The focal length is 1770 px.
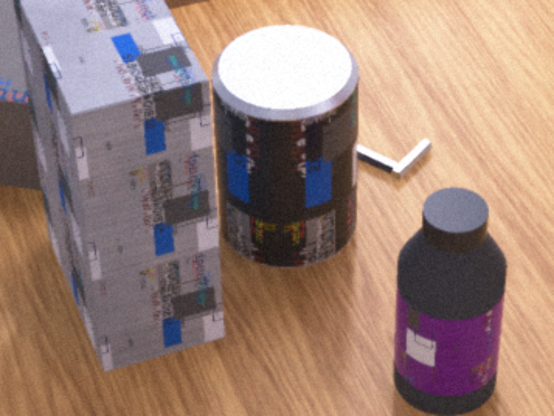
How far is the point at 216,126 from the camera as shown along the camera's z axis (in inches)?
35.33

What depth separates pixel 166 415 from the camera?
0.864 meters

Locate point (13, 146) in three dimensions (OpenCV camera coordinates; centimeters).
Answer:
(-14.3, -3.3, 96.6)

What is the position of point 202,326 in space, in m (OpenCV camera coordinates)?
(-0.037, 0.059, 0.889)

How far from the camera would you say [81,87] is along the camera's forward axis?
784mm

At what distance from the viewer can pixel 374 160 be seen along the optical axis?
99.0cm

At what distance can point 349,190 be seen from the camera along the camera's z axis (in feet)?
3.016

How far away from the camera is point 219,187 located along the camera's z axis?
92.6 centimetres

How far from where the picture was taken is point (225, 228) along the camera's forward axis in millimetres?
939

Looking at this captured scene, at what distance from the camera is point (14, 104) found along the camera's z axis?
94.4cm

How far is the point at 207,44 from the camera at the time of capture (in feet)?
3.540

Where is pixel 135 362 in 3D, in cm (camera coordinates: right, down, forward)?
(-7.1, 7.7, 88.8)
